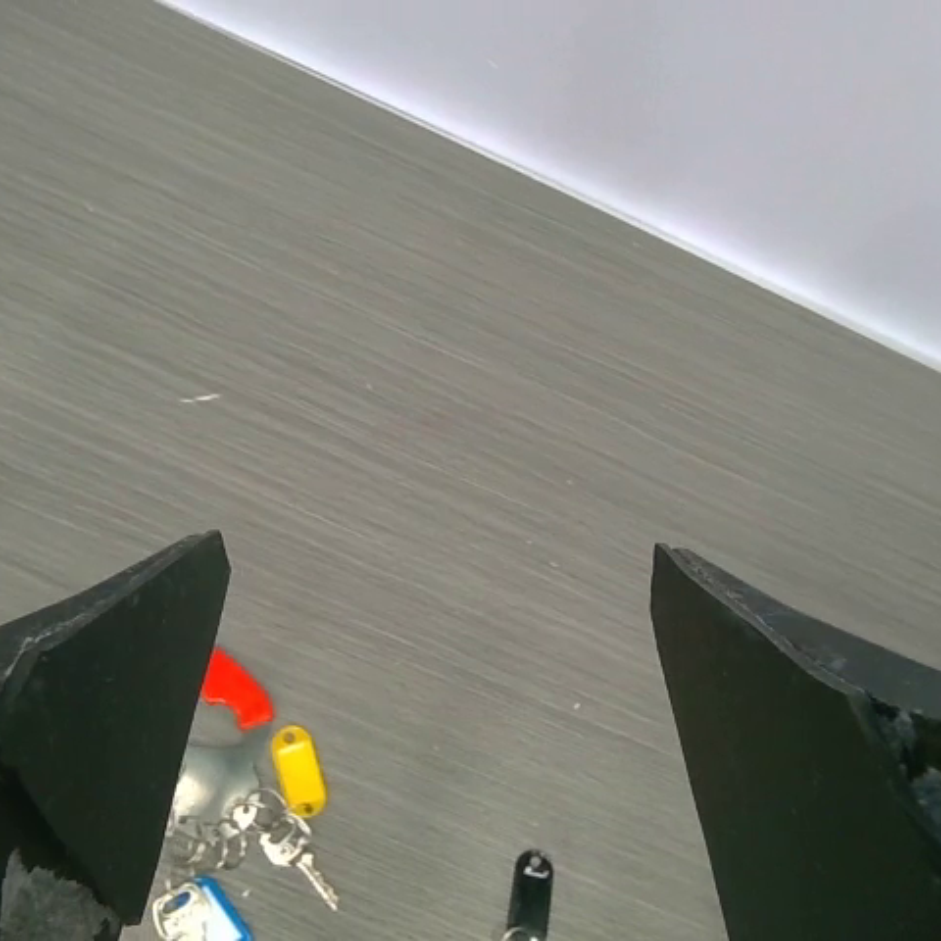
- Which way would you flick the small black tag seen at (528, 892), left or right from the camera's view, to shrink its gap to the yellow key seen at (295, 769)?
- left
- If the arm on the image's left takes whichever of the two is further left, which does it take, the yellow key seen at (295, 769) or the small black tag seen at (528, 892)?
- the yellow key
